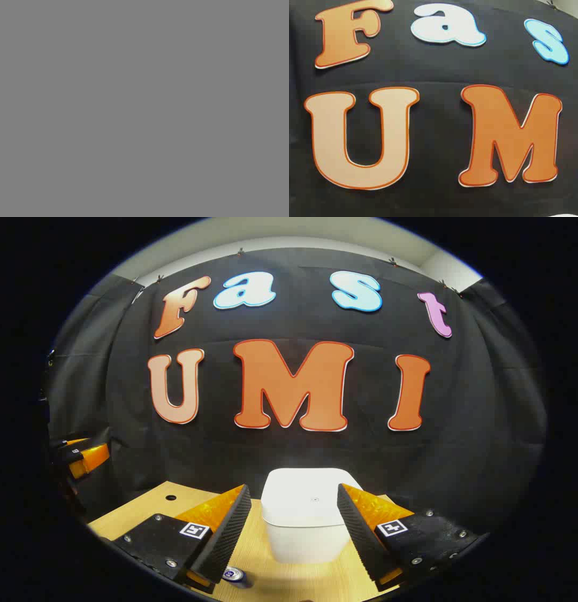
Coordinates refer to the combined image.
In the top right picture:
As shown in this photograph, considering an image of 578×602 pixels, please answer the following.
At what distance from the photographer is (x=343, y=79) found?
1.776ft

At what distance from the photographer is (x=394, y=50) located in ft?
1.91

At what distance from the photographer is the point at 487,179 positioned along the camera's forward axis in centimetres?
51.3

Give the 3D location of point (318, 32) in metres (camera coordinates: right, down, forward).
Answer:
(-0.381, -0.350, 0.595)

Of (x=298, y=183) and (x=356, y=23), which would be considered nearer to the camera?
(x=298, y=183)

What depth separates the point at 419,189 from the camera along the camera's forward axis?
49.4 cm

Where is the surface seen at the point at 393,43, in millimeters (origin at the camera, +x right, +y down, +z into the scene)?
(-109, -236, 590)

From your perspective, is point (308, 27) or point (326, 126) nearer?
point (326, 126)

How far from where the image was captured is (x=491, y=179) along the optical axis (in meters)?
0.51

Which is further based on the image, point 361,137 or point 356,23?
point 356,23

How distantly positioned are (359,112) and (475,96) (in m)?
0.33

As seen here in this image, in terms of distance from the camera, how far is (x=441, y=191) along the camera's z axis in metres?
0.50

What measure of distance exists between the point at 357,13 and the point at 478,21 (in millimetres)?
423

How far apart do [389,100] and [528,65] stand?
1.566 feet

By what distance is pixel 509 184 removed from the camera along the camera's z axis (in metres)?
0.51

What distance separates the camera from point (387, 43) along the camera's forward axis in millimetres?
588

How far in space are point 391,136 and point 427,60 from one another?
0.27 metres

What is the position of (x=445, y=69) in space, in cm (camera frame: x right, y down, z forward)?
(3.8, -13.0, 57.7)

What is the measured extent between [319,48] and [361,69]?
19.9cm

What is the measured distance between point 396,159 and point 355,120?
0.543ft

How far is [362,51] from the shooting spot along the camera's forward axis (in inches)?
22.58
